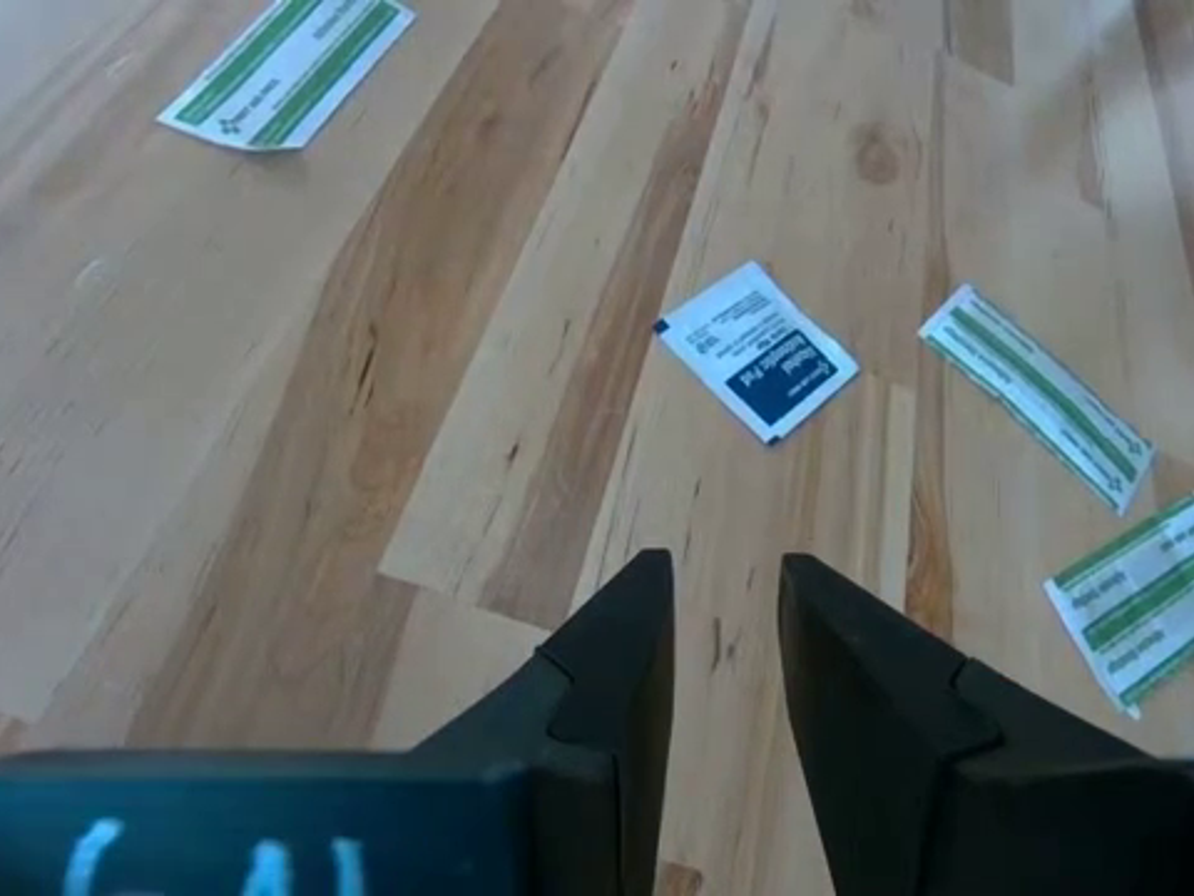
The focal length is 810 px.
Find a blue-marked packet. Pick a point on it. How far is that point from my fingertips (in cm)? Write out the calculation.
Where the fingertips would meet: at (742, 596), depth ≈ 11.0 cm
Blue-marked packet: at (742, 337), depth ≈ 24.8 cm
Ahead = object depth - fingertip depth = 24.8 - 11.0 = 13.8 cm
Right of the fingertips ≈ 1.3 cm
Down from the fingertips ≈ -5.5 cm
Straight-line distance = √(ahead² + right² + down²) = √(13.8² + 1.3² + (-5.5)²) = 14.9 cm
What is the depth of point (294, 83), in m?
0.239
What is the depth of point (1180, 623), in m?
0.250
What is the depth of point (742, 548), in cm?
21.2
